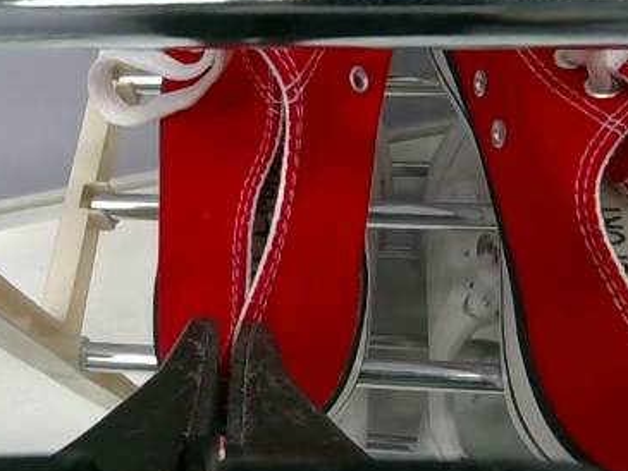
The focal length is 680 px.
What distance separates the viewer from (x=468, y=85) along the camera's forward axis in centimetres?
21.6

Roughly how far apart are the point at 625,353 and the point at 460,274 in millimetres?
160

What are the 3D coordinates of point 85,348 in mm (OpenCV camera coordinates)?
(-76, 38, 218)

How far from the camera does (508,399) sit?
0.199 m

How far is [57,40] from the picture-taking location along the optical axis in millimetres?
74

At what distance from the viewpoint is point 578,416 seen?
16.8cm

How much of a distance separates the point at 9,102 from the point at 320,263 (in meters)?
0.293

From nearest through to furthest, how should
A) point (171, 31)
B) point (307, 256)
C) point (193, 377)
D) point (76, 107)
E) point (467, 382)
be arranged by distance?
point (171, 31) < point (193, 377) < point (307, 256) < point (467, 382) < point (76, 107)

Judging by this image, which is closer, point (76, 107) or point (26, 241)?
point (76, 107)

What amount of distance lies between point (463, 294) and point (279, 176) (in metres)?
0.169

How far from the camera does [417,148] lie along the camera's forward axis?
0.449 meters

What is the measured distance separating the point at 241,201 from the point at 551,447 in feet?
0.337

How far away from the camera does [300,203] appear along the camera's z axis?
0.159 metres

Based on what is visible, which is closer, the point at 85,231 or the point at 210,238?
the point at 210,238

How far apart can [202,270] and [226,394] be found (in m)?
0.072

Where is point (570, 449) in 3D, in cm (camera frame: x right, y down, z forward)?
(6.4, 5.4, 17.3)

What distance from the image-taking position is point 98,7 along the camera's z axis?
2.81 inches

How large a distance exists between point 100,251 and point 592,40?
1.339ft

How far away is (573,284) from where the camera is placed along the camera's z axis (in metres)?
0.170

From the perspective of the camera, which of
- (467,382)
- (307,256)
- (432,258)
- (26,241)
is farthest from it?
(26,241)

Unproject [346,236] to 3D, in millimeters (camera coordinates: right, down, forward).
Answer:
(8, 0, 169)

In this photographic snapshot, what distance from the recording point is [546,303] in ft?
0.589

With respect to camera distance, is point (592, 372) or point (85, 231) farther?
point (85, 231)
